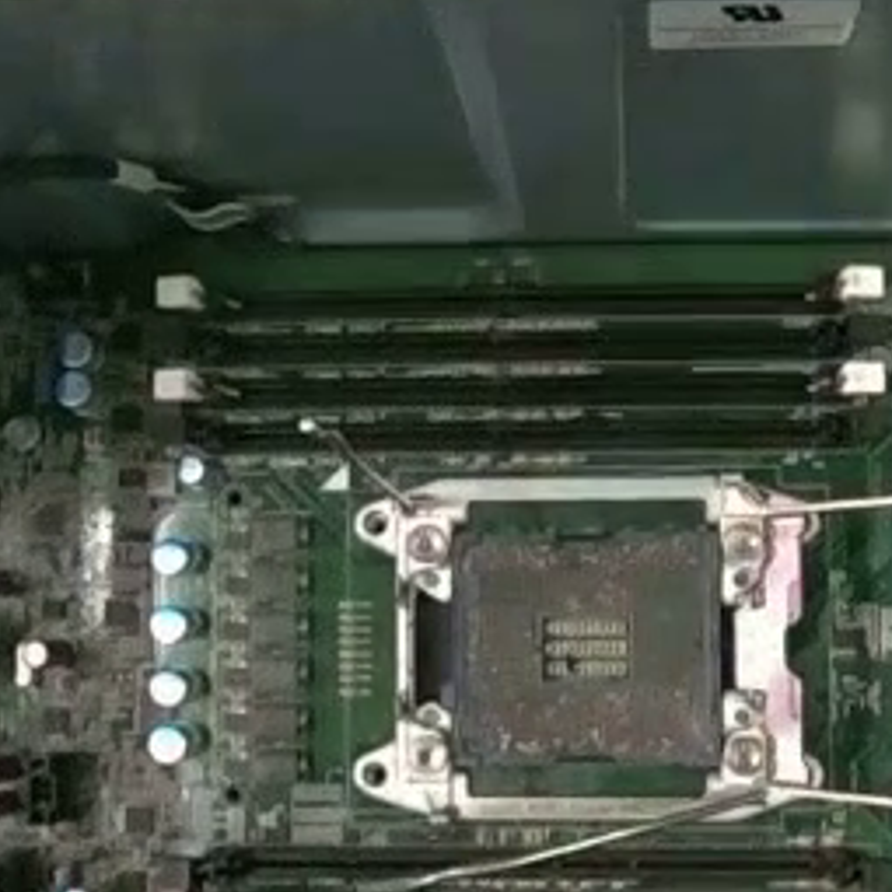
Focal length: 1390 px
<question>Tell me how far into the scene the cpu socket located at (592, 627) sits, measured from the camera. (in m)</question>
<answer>Approx. 0.308m</answer>
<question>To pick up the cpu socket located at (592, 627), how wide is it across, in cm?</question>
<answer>Approx. 8.4cm</answer>
